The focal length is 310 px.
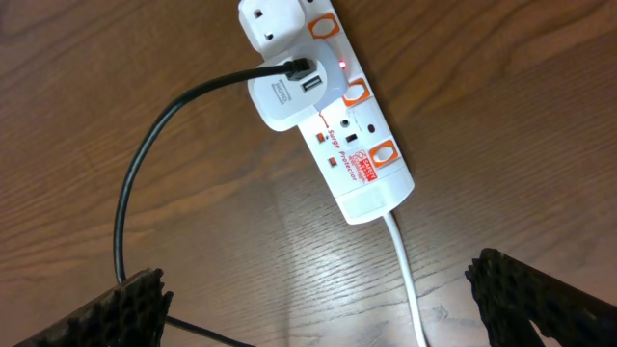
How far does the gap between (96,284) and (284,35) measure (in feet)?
1.180

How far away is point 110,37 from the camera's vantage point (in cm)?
29.1

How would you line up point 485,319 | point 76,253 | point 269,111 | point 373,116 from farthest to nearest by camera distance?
point 76,253 > point 373,116 > point 269,111 > point 485,319

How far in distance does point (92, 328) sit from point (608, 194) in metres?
0.346

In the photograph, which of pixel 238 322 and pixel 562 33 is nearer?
pixel 562 33

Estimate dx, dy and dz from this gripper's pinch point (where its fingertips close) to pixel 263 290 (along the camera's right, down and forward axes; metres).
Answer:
(-0.044, 0.091, 0.238)

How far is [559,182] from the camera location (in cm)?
25.6

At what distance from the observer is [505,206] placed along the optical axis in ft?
0.881

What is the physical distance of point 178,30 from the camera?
278 mm

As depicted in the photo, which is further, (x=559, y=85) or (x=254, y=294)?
(x=254, y=294)

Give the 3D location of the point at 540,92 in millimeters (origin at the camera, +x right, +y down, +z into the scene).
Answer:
(184, -63, 243)

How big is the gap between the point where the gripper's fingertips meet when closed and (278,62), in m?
0.165

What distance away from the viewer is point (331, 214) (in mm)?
298

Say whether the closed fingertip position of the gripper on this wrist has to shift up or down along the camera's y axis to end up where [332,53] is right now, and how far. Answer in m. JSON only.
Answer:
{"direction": "up", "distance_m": 0.116}

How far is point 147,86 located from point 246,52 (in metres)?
0.103

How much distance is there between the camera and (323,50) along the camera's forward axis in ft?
0.697

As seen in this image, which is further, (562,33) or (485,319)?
(562,33)

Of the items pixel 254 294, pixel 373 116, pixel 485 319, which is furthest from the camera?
pixel 254 294

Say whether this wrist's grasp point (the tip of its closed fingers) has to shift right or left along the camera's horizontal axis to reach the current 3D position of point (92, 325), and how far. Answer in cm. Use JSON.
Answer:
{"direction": "left", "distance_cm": 4.7}

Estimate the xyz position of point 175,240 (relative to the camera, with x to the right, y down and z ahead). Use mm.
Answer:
(-139, 73, 335)

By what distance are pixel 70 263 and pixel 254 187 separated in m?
0.257

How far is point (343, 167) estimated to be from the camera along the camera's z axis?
25.7 cm

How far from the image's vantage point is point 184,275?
0.344 meters

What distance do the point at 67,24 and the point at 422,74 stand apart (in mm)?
331

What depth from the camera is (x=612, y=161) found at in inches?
9.68

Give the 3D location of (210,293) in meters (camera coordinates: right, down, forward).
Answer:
(-0.105, 0.134, 0.344)

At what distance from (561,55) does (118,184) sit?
41.7cm
